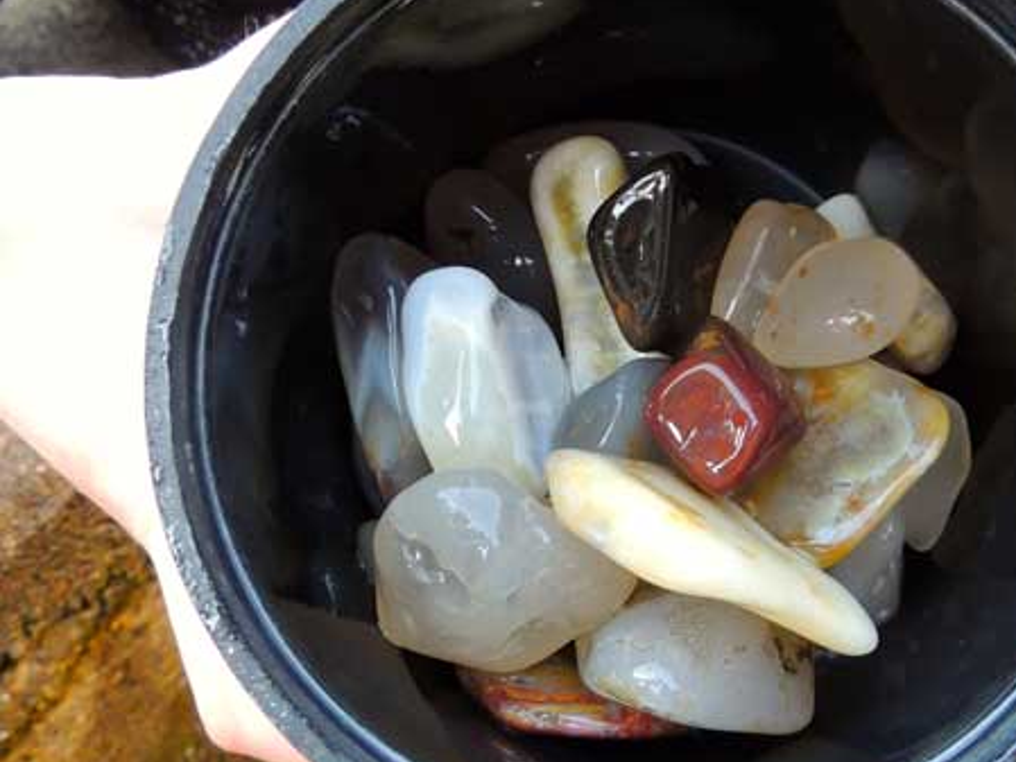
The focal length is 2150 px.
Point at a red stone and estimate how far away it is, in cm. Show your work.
Location: (560, 704)
Opposite edges: (458, 677), (682, 731)
Size in the image = √((682 − 458)² + (731 − 677)²) = 230 px
Real size ≈ 2.8 cm
Depth = focal length × real size ÷ size in the image = 2150 × 2.8 ÷ 230 = 26.2 cm
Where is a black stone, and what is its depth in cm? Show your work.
Location: (661, 249)
Opposite edges: (646, 349), (677, 154)
Size in the image = √((677 − 646)² + (349 − 154)²) = 197 px
Real size ≈ 2.6 cm
Depth = focal length × real size ÷ size in the image = 2150 × 2.6 ÷ 197 = 28.4 cm
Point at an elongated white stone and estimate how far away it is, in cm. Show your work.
Location: (700, 548)
Opposite edges: (548, 469), (874, 636)
Size in the image = √((874 − 548)² + (636 − 469)²) = 366 px
Real size ≈ 4.3 cm
Depth = focal length × real size ÷ size in the image = 2150 × 4.3 ÷ 366 = 25.3 cm
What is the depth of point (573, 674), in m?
0.266
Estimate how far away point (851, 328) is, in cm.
27.6
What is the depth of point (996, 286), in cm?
27.6
